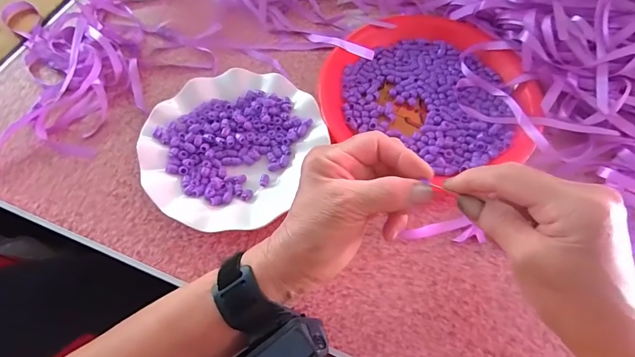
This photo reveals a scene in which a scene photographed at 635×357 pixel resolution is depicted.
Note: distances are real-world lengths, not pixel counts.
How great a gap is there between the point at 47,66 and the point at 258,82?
26.5 cm

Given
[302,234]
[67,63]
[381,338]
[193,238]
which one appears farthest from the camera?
[67,63]

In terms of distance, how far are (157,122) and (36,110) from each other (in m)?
0.145

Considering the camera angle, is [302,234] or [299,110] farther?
[299,110]

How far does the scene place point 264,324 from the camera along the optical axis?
0.272m

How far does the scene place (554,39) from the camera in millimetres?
385

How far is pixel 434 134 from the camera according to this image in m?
0.393

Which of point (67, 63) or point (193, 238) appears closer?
point (193, 238)

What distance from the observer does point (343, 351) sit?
12.13 inches

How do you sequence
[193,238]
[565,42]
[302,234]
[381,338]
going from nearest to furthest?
[302,234]
[381,338]
[193,238]
[565,42]

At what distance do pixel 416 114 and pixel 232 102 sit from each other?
20.3cm

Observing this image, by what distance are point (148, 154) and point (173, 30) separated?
7.94 inches

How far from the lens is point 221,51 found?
46.6cm

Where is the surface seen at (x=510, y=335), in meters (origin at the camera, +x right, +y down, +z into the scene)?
(0.161, 0.131, 0.313)

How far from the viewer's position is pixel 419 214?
1.191 ft

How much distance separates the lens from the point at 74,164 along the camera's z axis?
393 mm

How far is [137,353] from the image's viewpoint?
0.846 ft

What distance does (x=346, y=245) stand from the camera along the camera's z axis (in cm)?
26.8

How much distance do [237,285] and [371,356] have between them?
0.429 feet

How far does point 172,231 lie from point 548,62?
424 mm

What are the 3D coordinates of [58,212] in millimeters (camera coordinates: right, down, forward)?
(-254, 34, 368)

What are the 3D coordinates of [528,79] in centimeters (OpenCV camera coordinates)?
(23.3, -11.0, 41.4)

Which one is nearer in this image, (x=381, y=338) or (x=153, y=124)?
(x=381, y=338)
